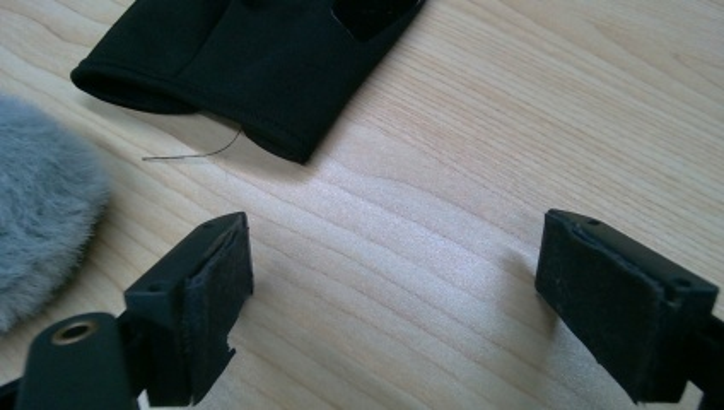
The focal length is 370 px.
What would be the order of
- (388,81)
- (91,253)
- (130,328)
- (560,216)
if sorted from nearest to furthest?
(130,328) → (560,216) → (91,253) → (388,81)

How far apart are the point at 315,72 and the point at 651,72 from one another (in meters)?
0.129

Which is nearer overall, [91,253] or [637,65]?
[91,253]

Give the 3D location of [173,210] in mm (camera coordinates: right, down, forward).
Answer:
(-58, 2, 114)

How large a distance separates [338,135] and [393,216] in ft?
0.115

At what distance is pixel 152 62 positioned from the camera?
0.402 ft

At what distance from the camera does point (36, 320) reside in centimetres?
10.0

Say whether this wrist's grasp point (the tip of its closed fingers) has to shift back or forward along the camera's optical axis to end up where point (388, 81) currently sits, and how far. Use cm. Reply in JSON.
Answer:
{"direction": "forward", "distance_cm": 2.7}

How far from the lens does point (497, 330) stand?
0.098m

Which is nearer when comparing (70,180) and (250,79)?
(70,180)

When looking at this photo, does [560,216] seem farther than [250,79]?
No

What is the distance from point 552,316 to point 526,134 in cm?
6.2

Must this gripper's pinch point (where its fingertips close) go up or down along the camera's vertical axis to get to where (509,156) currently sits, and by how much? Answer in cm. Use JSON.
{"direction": "up", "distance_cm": 2.3}

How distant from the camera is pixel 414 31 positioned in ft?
0.498

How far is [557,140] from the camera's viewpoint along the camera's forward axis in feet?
0.416

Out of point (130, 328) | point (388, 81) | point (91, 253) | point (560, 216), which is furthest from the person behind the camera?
point (388, 81)

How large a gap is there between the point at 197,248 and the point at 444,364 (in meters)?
0.066

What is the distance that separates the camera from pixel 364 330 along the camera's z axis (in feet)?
0.322

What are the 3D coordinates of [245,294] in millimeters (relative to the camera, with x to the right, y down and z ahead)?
(-31, 24, 98)

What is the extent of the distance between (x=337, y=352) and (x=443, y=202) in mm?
54

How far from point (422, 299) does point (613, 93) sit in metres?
0.108

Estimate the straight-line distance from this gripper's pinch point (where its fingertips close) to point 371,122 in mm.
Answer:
40

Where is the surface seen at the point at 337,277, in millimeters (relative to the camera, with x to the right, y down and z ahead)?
(-7, 20, 104)

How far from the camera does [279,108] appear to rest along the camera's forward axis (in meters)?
0.117

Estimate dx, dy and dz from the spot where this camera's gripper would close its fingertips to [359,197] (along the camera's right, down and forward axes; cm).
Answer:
(-0.9, -0.9, 0.4)

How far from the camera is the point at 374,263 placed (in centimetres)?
10.6

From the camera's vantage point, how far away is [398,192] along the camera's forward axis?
11.7 centimetres
